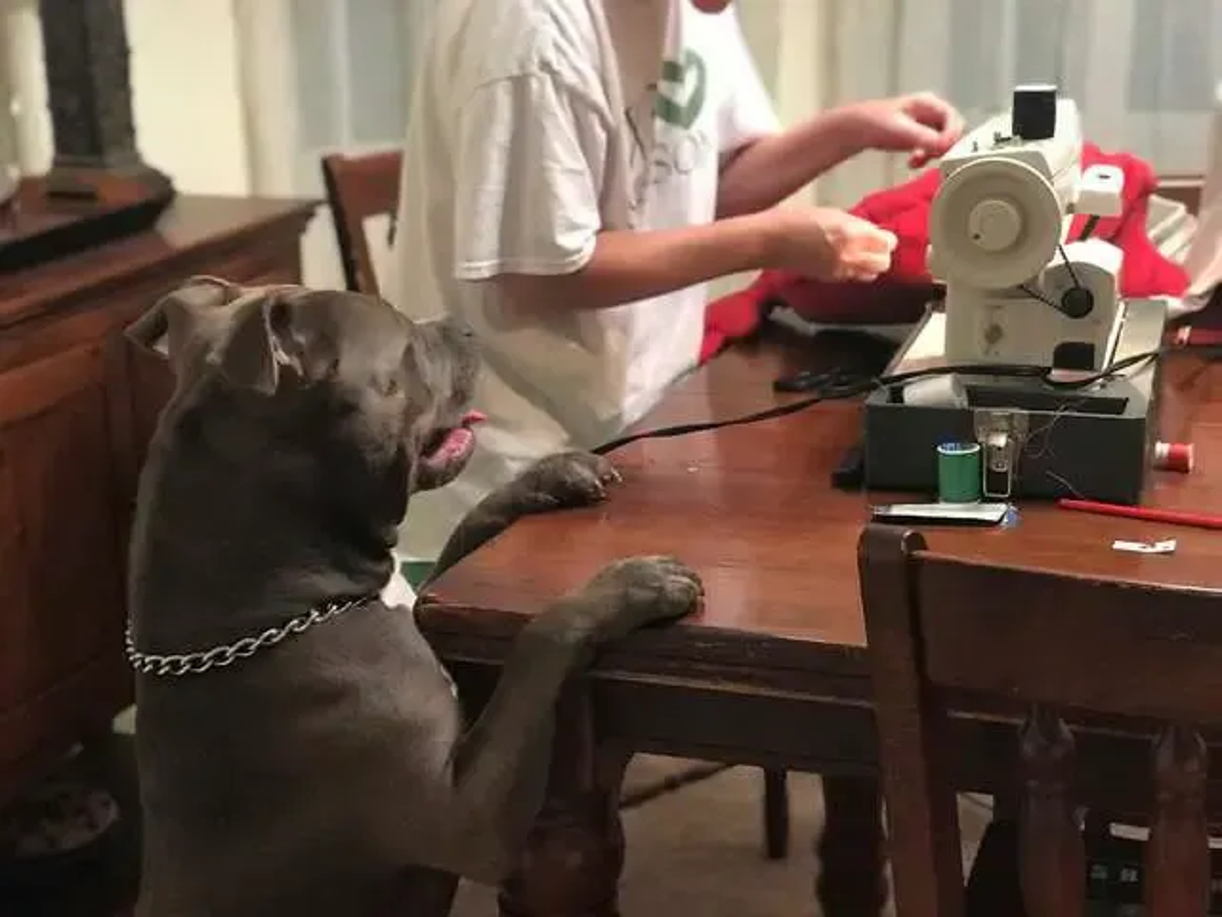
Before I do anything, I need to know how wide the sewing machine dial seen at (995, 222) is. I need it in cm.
11.9 centimetres
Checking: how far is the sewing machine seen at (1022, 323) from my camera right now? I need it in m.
2.398 metres
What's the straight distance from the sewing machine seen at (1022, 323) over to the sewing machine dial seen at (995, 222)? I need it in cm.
11.1 centimetres
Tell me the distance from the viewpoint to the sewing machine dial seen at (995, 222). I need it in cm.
233.5 centimetres
